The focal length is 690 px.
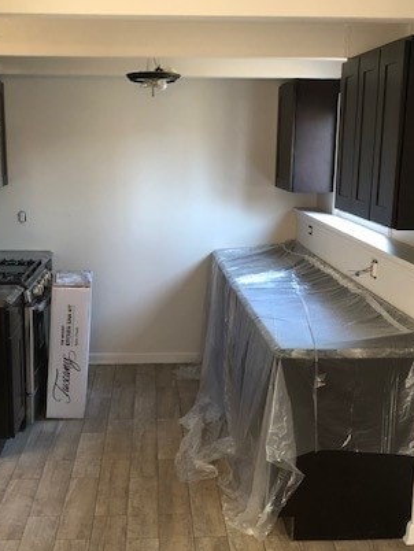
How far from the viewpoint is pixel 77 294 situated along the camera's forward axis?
14.7 feet

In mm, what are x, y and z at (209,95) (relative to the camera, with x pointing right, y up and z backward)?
(13, 1358, -5255)

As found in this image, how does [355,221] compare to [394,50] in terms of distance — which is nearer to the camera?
[394,50]

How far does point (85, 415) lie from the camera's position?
4528mm

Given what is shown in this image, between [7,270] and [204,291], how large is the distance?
5.44 feet

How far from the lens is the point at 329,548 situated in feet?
9.97

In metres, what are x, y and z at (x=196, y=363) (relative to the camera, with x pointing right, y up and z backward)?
(-0.09, -0.73, -5.60)

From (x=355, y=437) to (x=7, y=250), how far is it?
3.34 meters

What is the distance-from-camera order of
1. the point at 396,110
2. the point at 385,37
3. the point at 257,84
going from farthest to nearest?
the point at 257,84, the point at 385,37, the point at 396,110

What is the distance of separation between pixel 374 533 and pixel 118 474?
1.39 meters

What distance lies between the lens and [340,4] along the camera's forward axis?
2.25 metres

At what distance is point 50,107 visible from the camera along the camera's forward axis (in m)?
5.15

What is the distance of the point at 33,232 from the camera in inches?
209

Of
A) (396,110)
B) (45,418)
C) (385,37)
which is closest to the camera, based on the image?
(396,110)

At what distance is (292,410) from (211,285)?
2.40 metres

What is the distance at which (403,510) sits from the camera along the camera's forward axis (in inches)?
121

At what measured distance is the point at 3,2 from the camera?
215cm

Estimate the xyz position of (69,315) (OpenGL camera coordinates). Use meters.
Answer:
(-0.91, -0.27, -4.47)

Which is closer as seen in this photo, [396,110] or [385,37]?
[396,110]

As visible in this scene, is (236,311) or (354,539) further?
(236,311)

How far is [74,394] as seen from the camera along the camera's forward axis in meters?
4.46

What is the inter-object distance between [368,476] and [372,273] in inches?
43.5

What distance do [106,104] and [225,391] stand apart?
240cm
